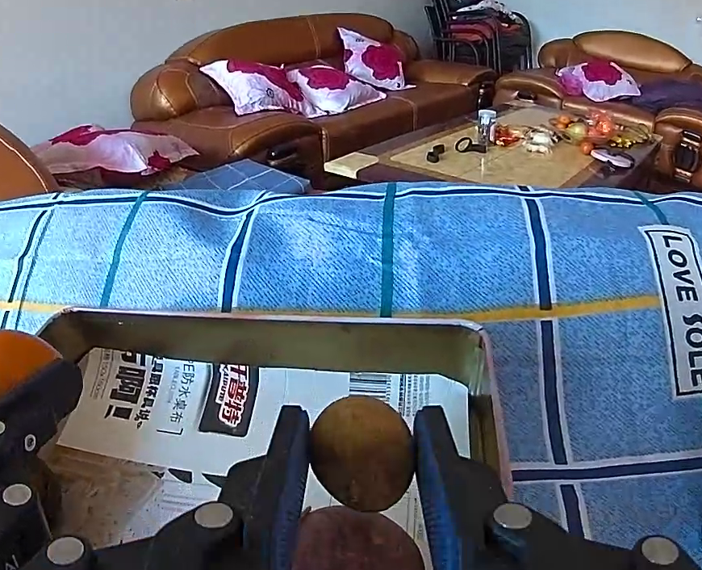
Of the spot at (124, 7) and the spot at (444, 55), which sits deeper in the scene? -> The spot at (444, 55)
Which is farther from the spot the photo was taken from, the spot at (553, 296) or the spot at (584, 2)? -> The spot at (584, 2)
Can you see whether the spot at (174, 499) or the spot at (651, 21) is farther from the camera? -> The spot at (651, 21)
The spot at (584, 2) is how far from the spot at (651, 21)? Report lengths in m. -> 0.55 meters
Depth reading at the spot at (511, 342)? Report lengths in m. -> 0.22 meters
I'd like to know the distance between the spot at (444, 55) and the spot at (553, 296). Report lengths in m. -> 3.80 meters
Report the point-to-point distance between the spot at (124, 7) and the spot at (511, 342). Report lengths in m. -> 2.59 meters
